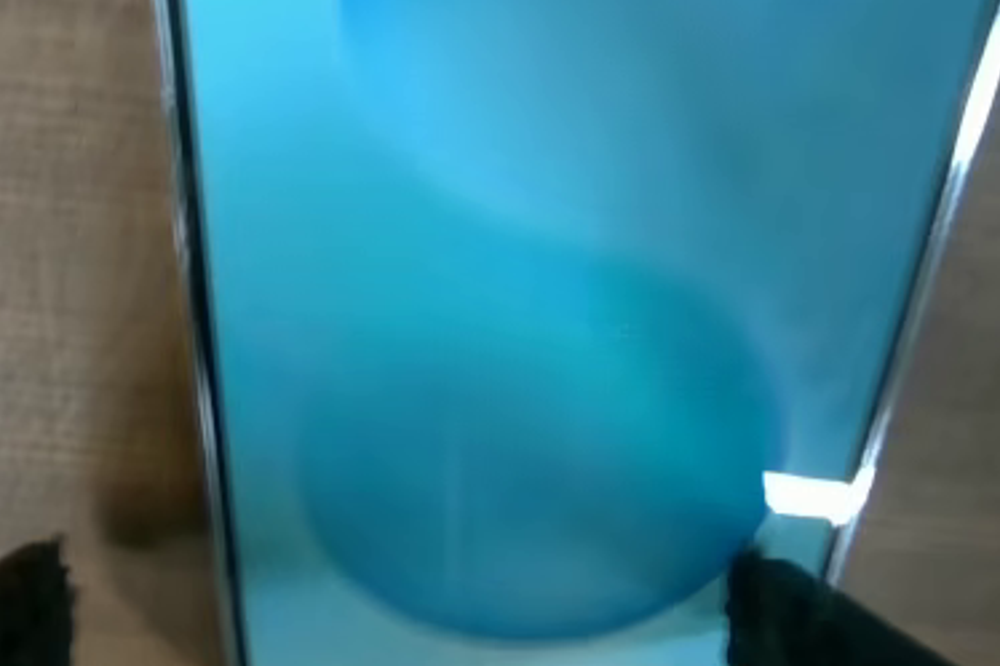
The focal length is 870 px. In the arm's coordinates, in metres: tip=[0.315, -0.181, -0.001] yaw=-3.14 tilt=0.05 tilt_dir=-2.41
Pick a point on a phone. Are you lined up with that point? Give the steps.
Phone: pixel (586, 46)
Spot straight below the gripper: (409, 586)
Error right in the picture ≈ 0.014 m
Error up in the picture ≈ 0.059 m
Picture right, in the arm's axes = (cos(yaw), sin(yaw)) = (cos(-3.14), sin(-3.14)) = (-1.000, -0.002)
Picture up, in the arm's axes = (-sin(yaw), cos(yaw)) = (0.002, -1.000)
Move = error right · picture right + error up · picture up = 0.014 · (-1.000, -0.002) + 0.059 · (0.002, -1.000) = (-0.014, -0.059) m
Goal = tip + move = (0.315, -0.181) + (-0.014, -0.059) = (0.301, -0.240) m
Distance to move = √((-0.014)² + (-0.059)²) = 0.061 m
Lined up (within 0.02 m)? 0.061 ≥ 0.02, so no
